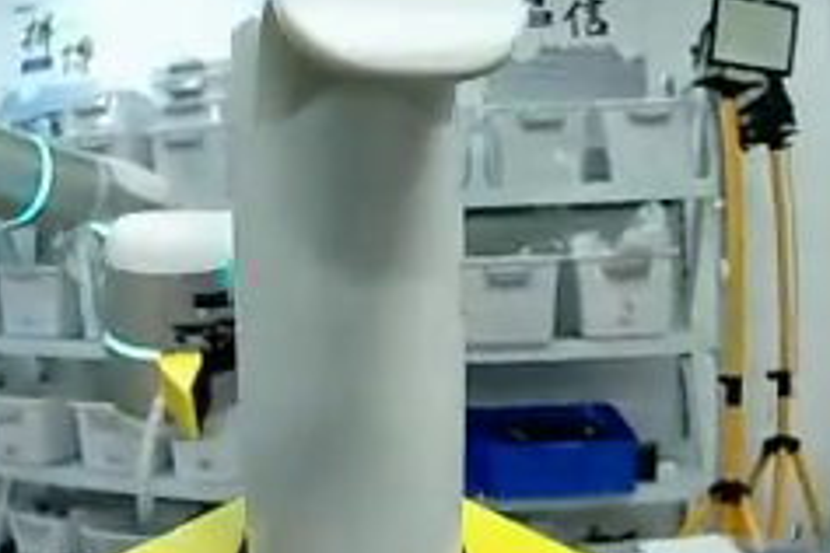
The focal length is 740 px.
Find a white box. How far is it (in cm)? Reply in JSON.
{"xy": [509, 292], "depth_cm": 188.2}
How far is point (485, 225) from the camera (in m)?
2.38
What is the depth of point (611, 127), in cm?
196.1
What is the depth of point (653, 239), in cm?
174.2
